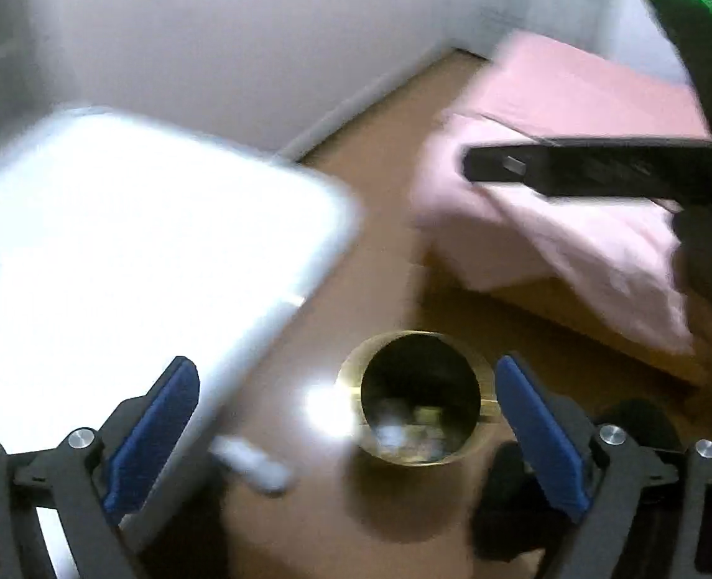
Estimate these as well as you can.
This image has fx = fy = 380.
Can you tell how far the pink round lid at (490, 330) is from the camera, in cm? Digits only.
not visible
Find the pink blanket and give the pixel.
(569, 97)
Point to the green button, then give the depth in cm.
no green button in view
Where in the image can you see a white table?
(124, 254)
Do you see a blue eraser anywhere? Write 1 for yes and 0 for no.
0
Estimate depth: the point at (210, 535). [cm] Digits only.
63.6
